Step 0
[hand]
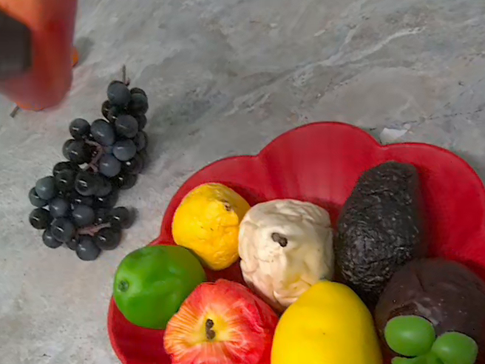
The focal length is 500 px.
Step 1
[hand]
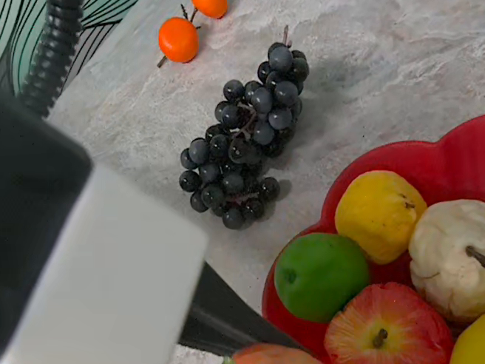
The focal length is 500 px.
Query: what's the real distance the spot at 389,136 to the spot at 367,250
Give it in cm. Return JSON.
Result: {"estimate_cm": 13.2}
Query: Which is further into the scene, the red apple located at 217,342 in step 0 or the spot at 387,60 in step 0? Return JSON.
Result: {"estimate": "spot at 387,60 in step 0"}
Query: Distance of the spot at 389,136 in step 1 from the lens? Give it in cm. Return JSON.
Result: {"estimate_cm": 41.6}
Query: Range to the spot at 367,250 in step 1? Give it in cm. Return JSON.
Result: {"estimate_cm": 31.5}
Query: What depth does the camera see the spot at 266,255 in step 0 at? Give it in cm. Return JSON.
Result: {"estimate_cm": 27.8}
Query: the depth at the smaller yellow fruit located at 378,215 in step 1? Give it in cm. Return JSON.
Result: {"estimate_cm": 30.5}
